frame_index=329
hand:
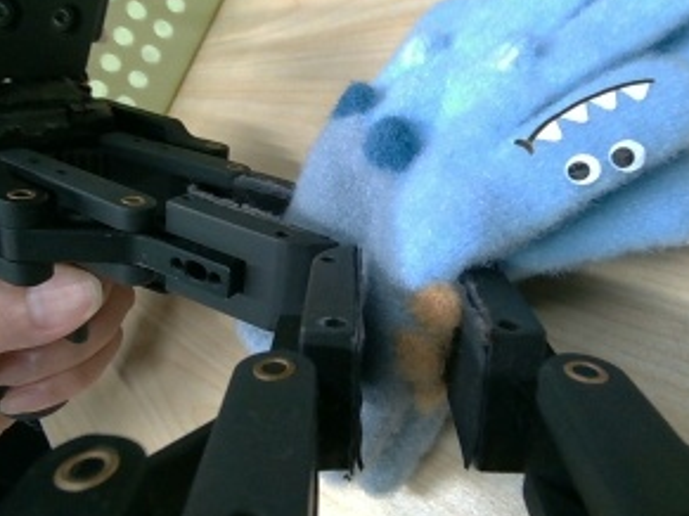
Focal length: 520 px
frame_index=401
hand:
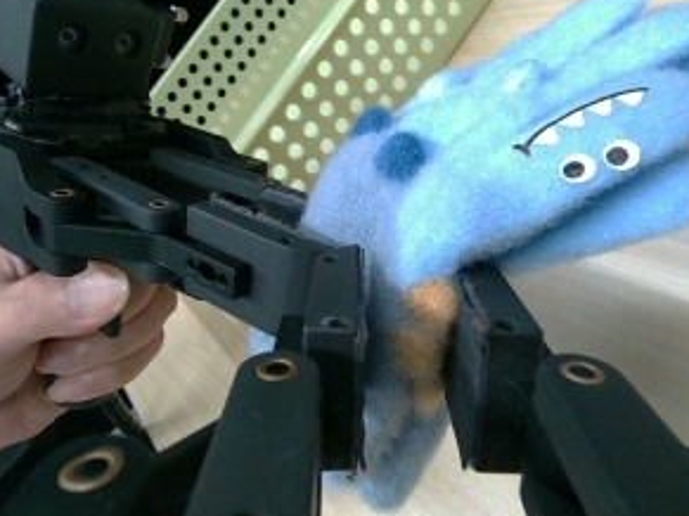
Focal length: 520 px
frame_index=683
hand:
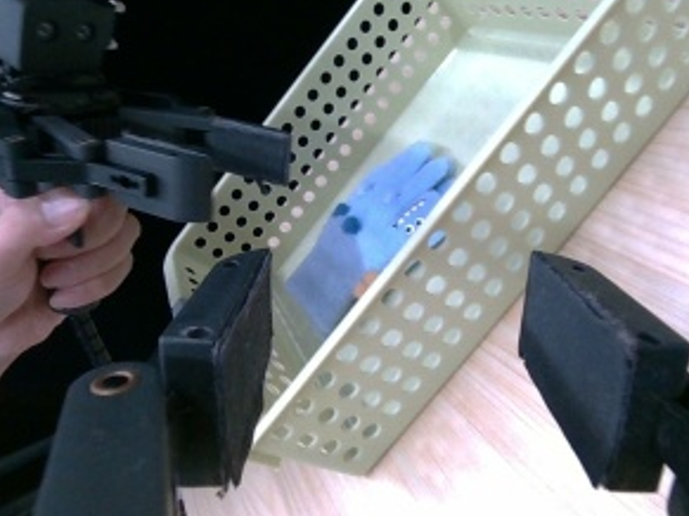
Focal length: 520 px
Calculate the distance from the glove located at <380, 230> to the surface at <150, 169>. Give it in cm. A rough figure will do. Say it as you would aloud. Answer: Sixteen centimetres.
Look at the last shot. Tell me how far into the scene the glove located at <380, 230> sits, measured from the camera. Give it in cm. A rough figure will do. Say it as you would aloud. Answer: Thirty-one centimetres.
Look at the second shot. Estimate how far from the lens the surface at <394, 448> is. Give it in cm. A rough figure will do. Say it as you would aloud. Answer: Nine centimetres.
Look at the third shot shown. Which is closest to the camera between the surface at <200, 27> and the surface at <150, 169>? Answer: The surface at <150, 169>.
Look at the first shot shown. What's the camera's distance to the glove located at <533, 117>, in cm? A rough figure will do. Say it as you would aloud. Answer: Eight centimetres.
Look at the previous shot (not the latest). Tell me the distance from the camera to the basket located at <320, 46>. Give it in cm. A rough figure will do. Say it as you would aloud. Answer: Twenty-seven centimetres.
